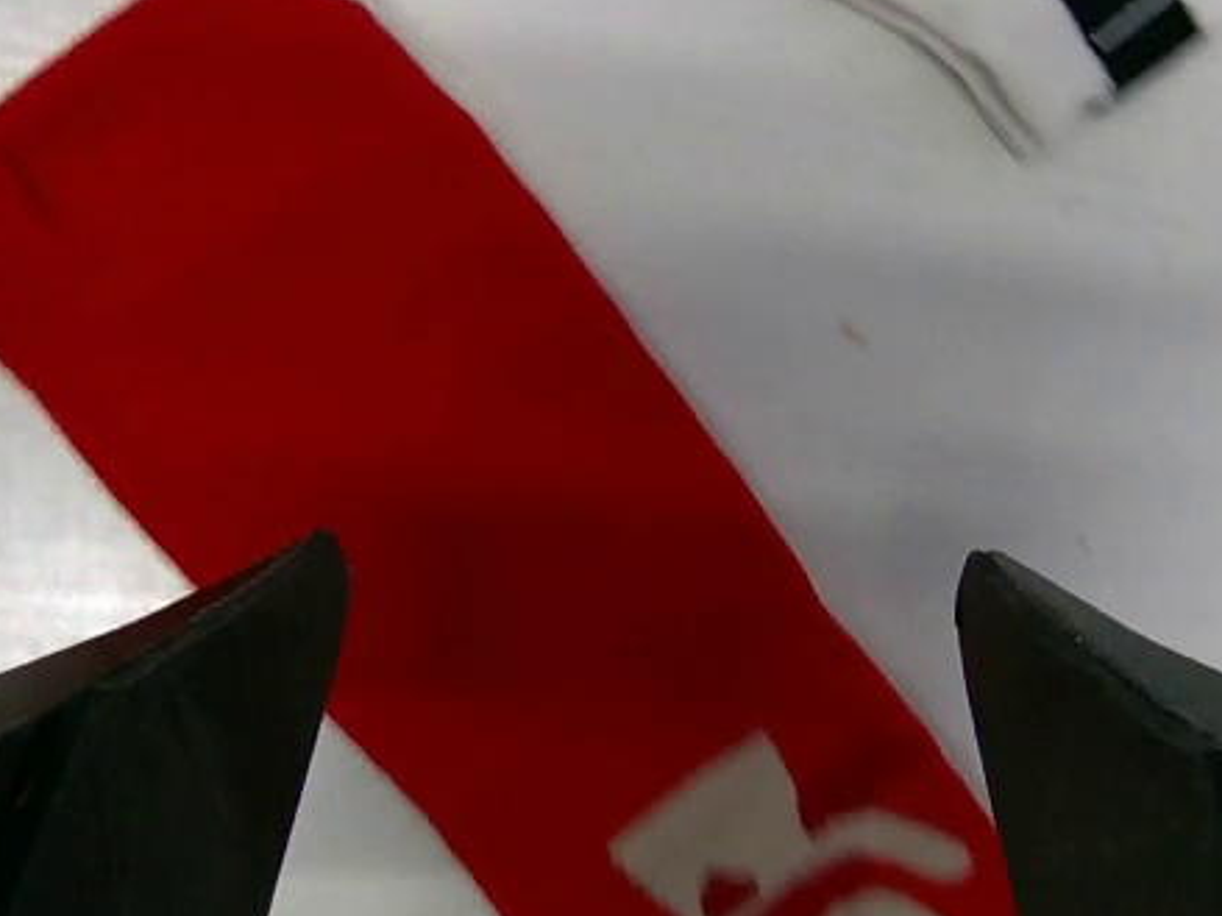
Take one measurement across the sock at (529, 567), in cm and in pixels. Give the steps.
Actual size ≈ 8.3 cm
Edge pixels: (347, 728), (696, 421)
Apparent size = √((696 − 347)² + (728 − 421)²) = 465 px
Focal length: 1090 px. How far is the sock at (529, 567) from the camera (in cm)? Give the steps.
Distance from the camera = focal length × actual size ÷ apparent size = 1090 × 8.3 ÷ 465 = 19.5 cm
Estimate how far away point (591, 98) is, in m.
0.186
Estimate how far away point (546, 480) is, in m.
0.189
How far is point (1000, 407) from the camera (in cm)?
21.1
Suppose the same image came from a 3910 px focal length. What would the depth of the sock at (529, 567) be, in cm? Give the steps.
Distance from the camera = focal length × actual size ÷ apparent size = 3910 × 8.3 ÷ 465 = 69.8 cm
